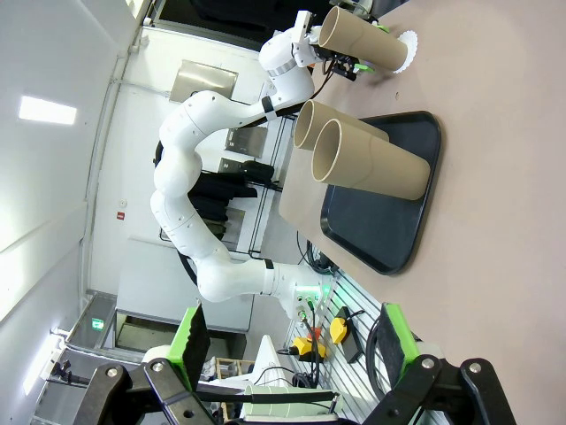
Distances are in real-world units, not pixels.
Euclidean distance point (423,21) to point (170,91) = 13.5 ft
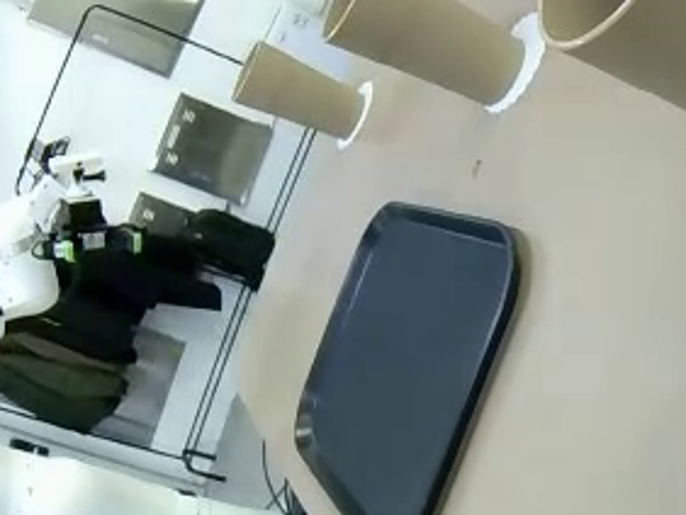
Euclidean distance point (152,110) to point (271,200) = 2.5 ft
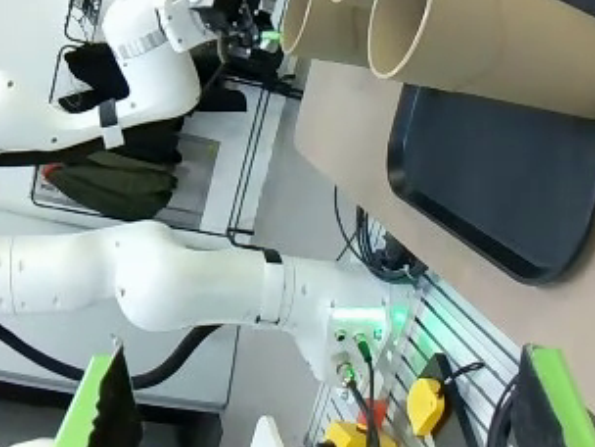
Euclidean distance point (480,59) to point (486,279) = 0.7 ft
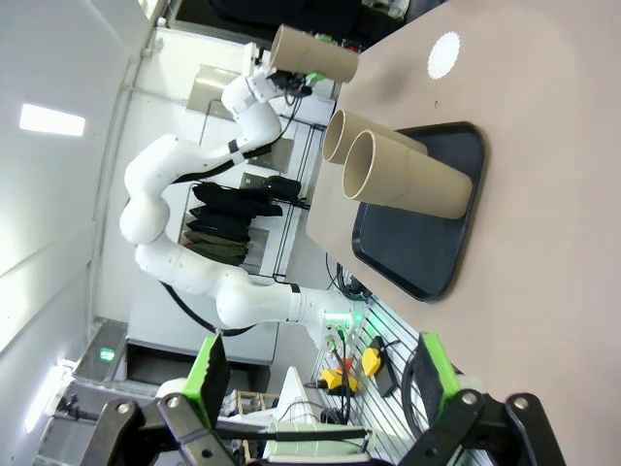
Euclidean distance point (451,214) to point (566,253) = 0.6 ft
